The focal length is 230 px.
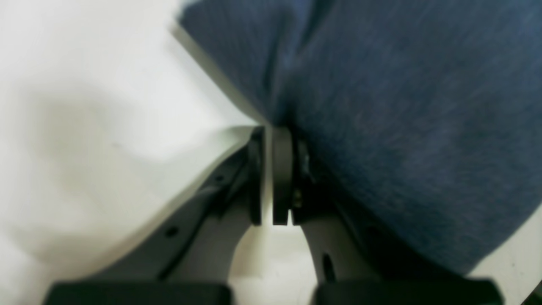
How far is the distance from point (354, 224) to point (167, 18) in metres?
0.13

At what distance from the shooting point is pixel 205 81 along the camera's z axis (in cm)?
11.6

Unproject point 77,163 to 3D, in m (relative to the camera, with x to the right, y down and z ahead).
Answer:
(-0.108, 0.005, 0.125)

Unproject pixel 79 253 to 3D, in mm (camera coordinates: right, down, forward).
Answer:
(-112, 56, 130)

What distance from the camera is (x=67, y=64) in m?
0.12

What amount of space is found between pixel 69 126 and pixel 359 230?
151 millimetres

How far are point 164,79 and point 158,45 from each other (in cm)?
1.7

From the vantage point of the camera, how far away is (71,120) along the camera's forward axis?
123 mm

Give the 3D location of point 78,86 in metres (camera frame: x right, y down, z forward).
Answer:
(-0.104, -0.036, 0.120)

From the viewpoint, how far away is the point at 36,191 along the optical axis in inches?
5.04

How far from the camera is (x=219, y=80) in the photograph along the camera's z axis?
115mm

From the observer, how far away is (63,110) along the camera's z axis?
0.12 m

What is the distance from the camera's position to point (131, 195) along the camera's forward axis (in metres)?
0.12

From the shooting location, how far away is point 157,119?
119 millimetres

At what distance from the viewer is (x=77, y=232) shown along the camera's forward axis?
129 millimetres

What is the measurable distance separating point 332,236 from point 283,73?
6.8 centimetres

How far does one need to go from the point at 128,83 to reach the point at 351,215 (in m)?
0.12

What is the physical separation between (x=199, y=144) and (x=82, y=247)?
0.303ft
